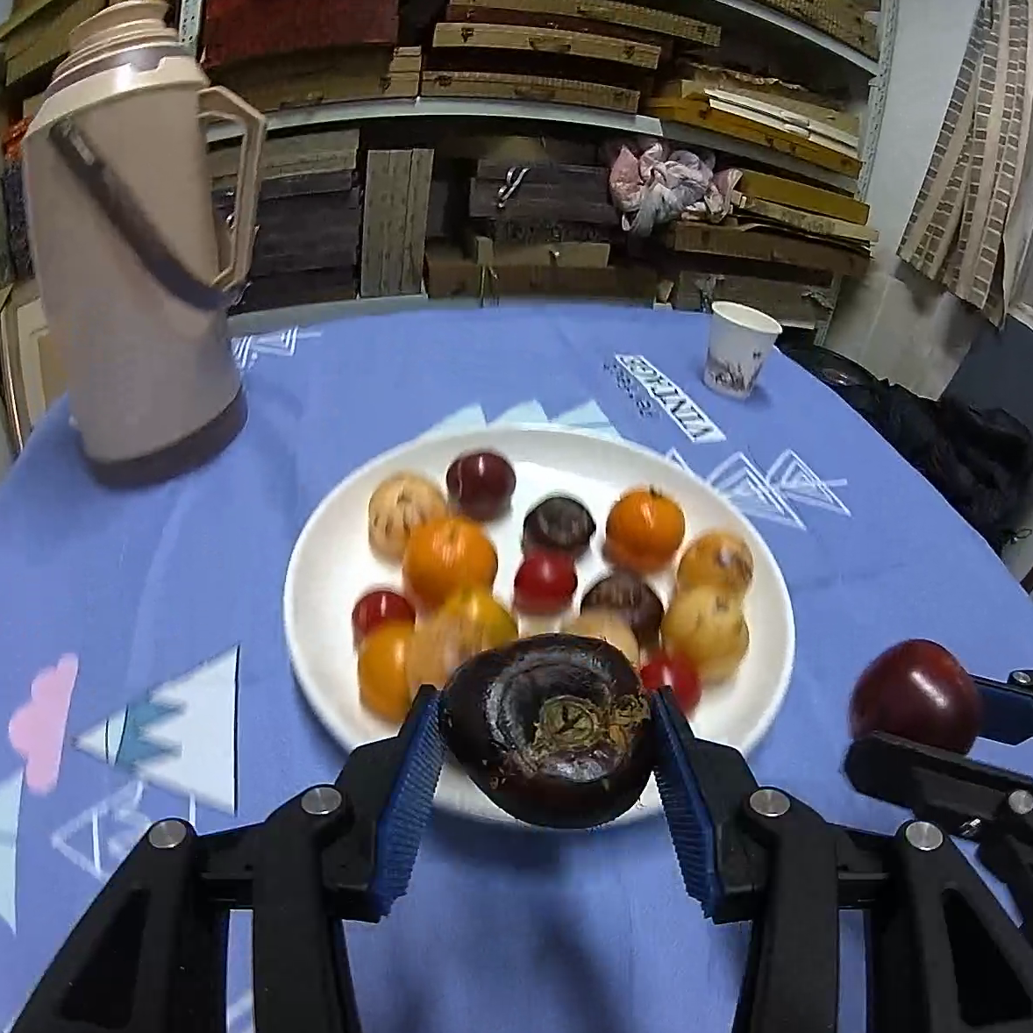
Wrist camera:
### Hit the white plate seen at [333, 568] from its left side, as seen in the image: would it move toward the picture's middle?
yes

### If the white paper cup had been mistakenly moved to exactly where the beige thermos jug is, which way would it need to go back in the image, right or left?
right

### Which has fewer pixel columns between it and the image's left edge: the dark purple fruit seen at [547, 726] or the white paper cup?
the dark purple fruit

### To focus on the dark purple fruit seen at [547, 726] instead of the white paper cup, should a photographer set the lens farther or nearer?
nearer

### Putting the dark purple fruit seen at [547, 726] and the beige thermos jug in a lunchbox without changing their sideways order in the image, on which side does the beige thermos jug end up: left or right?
left

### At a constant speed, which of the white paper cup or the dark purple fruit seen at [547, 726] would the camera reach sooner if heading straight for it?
the dark purple fruit

